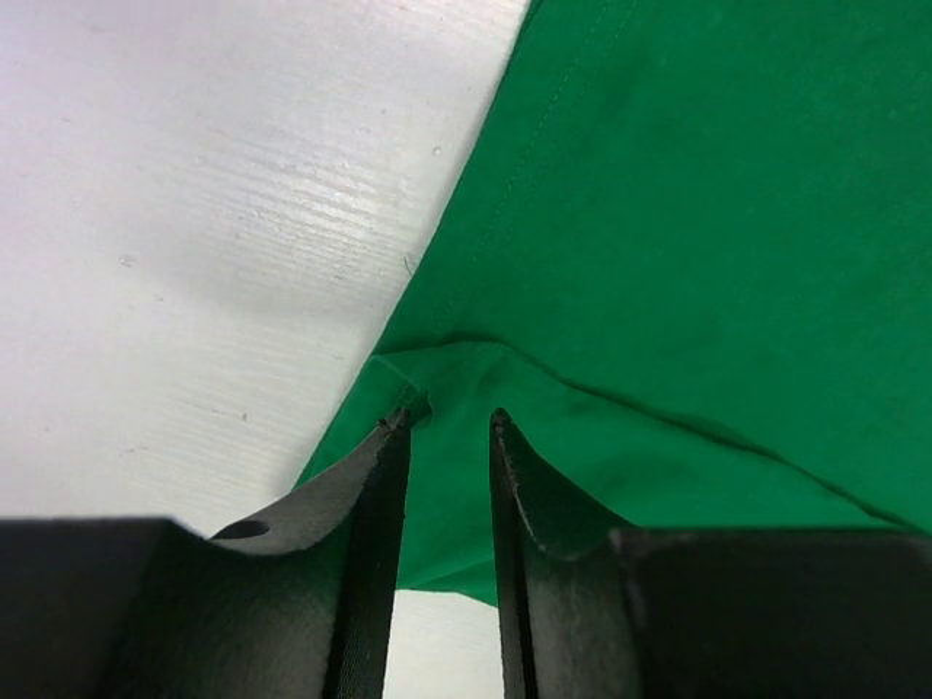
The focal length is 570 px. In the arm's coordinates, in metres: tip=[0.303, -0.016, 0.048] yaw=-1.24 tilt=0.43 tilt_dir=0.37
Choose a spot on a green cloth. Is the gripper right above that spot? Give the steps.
Green cloth: pixel (674, 270)
Where the gripper would land: (451, 384)
Gap right in the picture: about 0.067 m
Gap up in the picture: about 0.038 m
Picture right, in the arm's axes = (cos(yaw), sin(yaw)) = (cos(-1.24), sin(-1.24)) = (0.325, -0.946)
Picture up, in the arm's axes = (-sin(yaw), cos(yaw)) = (0.946, 0.325)
Move = gap right * picture right + gap up * picture up = 0.067 * (0.325, -0.946) + 0.038 * (0.946, 0.325) = (0.058, -0.051) m
Goal = tip + move = (0.303, -0.016) + (0.058, -0.051) = (0.361, -0.067) m
Length of the move = sqrt(0.058^2 + (-0.051)^2) = 0.077 m
Lined up (within 0.02 m)? 0.077 >= 0.02, so no
